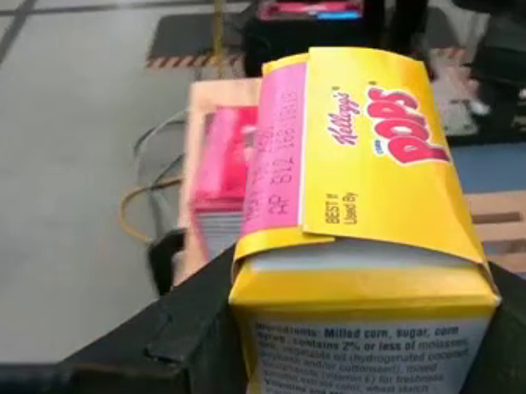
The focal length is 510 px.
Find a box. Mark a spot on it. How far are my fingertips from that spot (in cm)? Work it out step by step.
Where the fingertips would meet: pixel (347, 261), depth ≈ 11.0 cm
Box: pixel (363, 294), depth ≈ 7.2 cm
Ahead = object depth − fingertip depth = 7.2 − 11.0 = -3.8 cm
Right of the fingertips ≈ -0.1 cm
Down from the fingertips ≈ -0.2 cm
Distance = √(ahead² + right² + down²) = √((-3.8)² + (-0.1)² + (-0.2)²) = 3.8 cm
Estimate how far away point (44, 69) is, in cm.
232.7
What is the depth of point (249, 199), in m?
0.086
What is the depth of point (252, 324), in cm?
7.6
